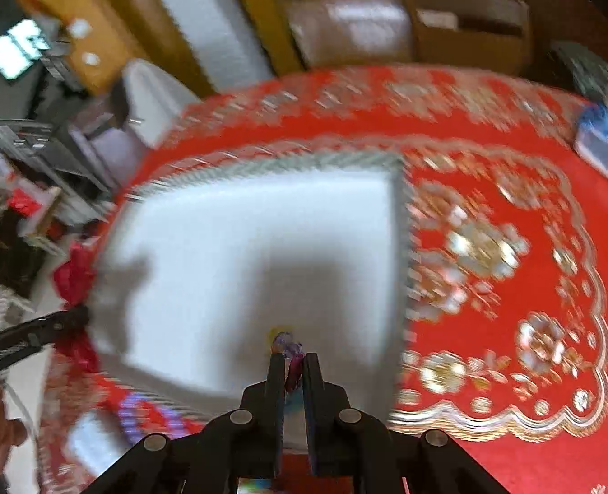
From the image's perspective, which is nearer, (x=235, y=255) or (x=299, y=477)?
(x=299, y=477)

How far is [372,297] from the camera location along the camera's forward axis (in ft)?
0.625

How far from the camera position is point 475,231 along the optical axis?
200 millimetres

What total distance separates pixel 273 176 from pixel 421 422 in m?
0.246

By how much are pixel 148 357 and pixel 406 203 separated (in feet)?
0.837

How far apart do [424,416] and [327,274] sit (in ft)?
0.404

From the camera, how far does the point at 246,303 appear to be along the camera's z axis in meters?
0.214

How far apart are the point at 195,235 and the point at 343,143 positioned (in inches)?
7.55

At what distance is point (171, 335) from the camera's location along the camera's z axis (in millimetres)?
217

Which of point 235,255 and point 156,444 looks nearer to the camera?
point 156,444

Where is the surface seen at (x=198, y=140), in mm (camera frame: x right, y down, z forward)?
(-169, -183, 417)

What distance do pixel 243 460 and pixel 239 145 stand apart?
37.1 cm

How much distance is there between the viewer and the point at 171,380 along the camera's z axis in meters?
0.192

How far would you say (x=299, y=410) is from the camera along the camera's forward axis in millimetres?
160

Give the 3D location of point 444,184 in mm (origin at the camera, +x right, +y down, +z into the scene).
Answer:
(132, -63, 235)

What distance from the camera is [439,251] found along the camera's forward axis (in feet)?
0.654

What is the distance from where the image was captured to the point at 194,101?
77.9 centimetres

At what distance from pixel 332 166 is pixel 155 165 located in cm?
33.9

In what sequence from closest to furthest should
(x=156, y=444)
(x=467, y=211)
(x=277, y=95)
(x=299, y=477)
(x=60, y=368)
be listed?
(x=156, y=444), (x=299, y=477), (x=467, y=211), (x=60, y=368), (x=277, y=95)

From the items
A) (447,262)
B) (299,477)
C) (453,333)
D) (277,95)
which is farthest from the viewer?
(277,95)

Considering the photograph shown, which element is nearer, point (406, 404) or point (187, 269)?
point (406, 404)

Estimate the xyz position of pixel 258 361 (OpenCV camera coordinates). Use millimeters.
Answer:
(-32, 81, 185)

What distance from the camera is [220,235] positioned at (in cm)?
26.5
